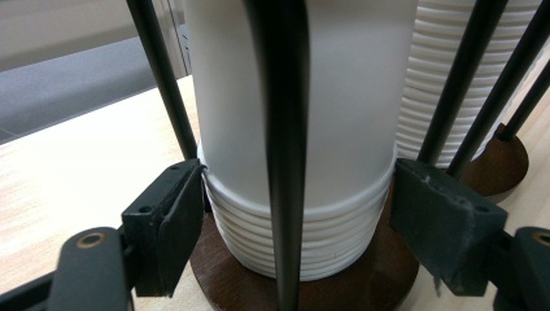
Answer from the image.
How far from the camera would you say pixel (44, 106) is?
The depth is 1415 millimetres.

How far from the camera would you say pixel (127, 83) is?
The depth is 1572 millimetres.

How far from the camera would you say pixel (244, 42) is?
The depth is 52 millimetres.

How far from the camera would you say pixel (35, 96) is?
The depth is 1489 millimetres.

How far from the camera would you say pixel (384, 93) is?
The depth is 61 millimetres.

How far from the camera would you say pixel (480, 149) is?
The depth is 153 millimetres.

